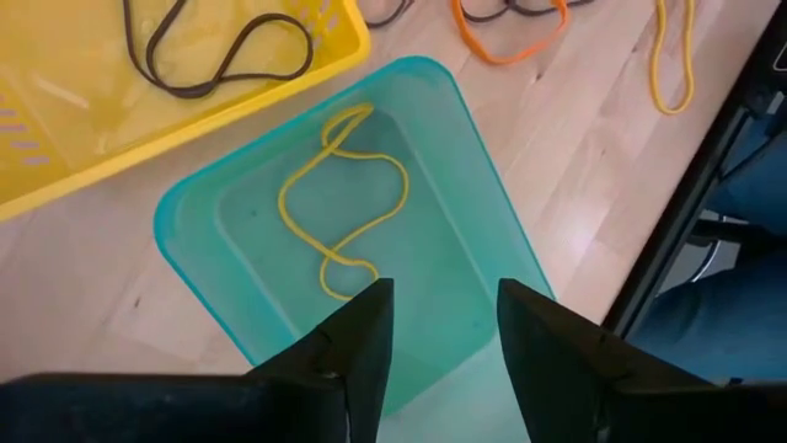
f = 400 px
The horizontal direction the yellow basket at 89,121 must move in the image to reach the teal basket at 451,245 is right.
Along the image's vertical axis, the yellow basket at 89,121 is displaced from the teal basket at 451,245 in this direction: up.
